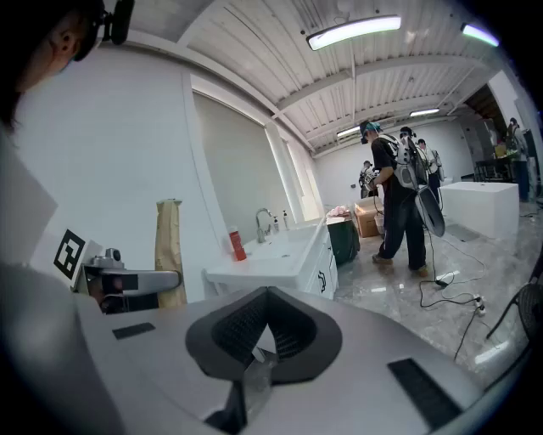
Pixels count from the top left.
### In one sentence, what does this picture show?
A wide-angle view from a gripper shows a white room with a sink counter on one side and several people standing farther back.

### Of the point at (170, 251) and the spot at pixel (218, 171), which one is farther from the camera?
spot at pixel (218, 171)

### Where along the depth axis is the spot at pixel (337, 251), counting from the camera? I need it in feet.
5.1

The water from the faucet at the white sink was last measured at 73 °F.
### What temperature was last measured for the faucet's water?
It was last measured at 73 °F.

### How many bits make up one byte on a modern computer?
One byte is made up of eight bits.

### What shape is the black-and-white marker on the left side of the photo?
The marker is square.

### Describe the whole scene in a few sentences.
The view is a fisheye shot of a bright indoor space with white walls, a ribbed ceiling and long strip lights. A white sink with a curved faucet and a red container beside it stands along the wall, while a person in dark clothes stands on the shiny grey floor near some loose cables. More people and a large white block-shaped piece of furniture are in the background.

